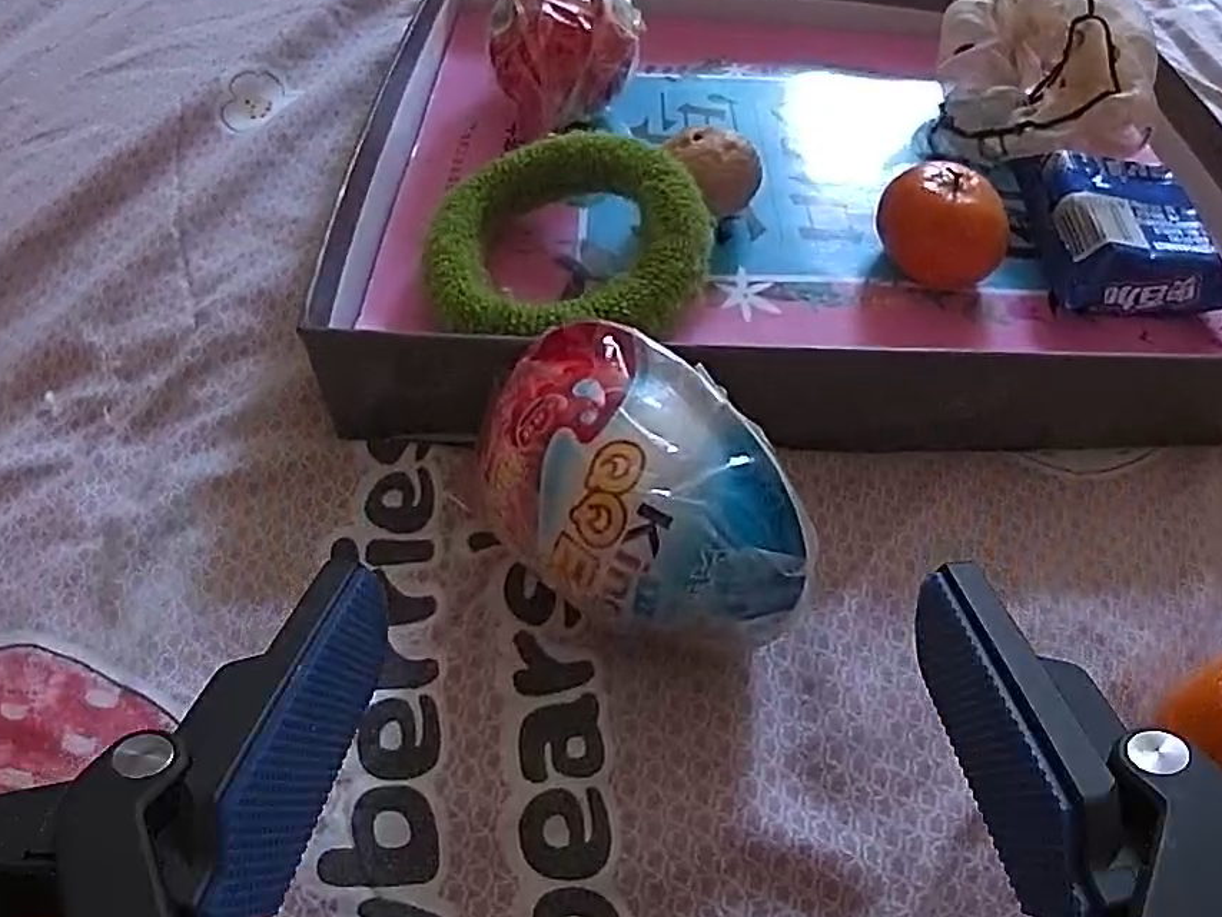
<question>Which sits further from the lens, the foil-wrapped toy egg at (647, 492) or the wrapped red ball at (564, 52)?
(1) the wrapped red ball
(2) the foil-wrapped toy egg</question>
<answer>1</answer>
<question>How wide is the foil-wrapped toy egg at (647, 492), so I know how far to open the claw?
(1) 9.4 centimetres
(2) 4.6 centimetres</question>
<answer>2</answer>
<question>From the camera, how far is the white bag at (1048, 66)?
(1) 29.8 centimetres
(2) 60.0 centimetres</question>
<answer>1</answer>
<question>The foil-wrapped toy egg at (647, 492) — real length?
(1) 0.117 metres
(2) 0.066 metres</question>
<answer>2</answer>
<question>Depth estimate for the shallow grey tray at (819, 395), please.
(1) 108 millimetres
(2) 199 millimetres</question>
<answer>2</answer>
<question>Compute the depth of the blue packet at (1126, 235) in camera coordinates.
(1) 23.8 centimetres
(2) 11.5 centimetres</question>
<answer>1</answer>
